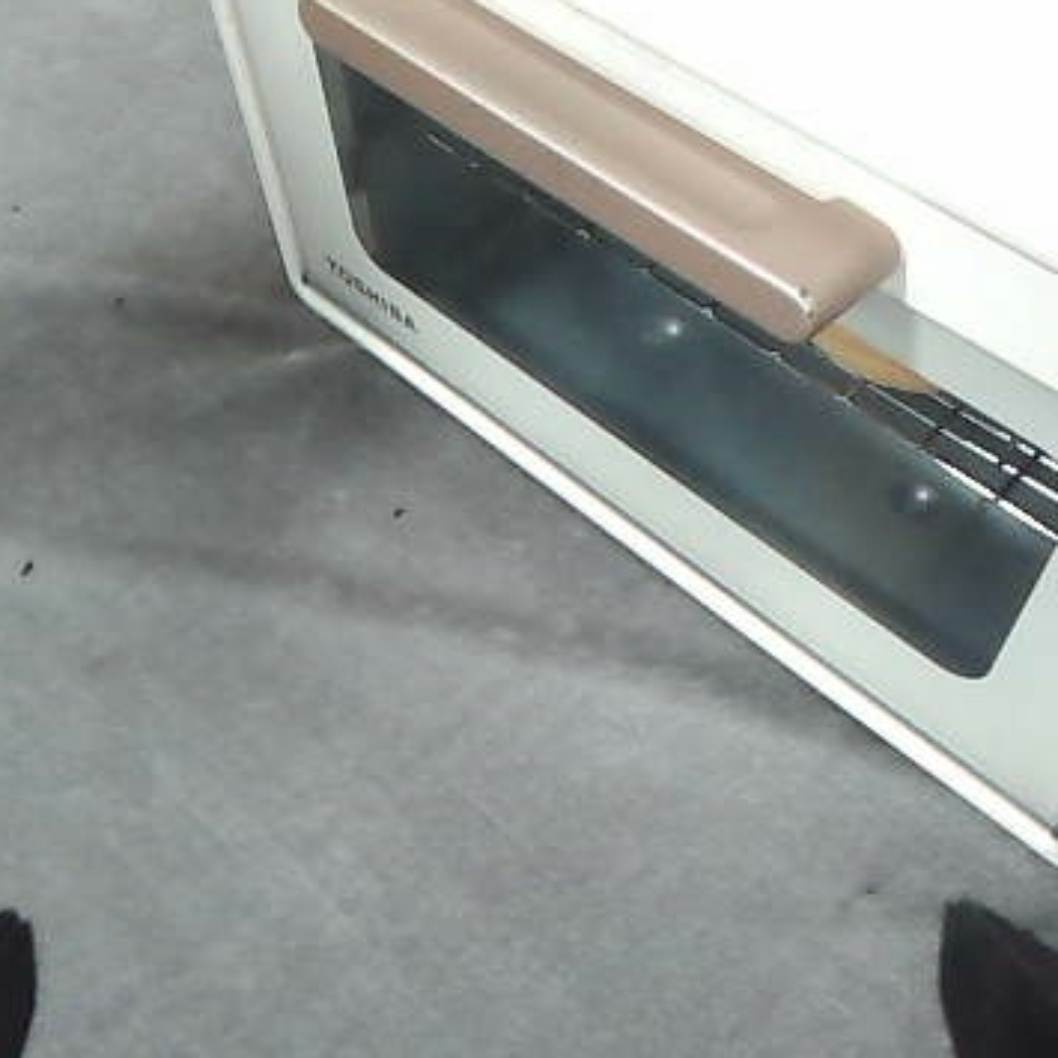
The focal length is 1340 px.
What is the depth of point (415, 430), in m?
0.469
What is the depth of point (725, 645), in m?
0.418
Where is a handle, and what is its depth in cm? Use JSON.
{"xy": [782, 257], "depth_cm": 23.8}
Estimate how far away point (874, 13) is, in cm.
24.9
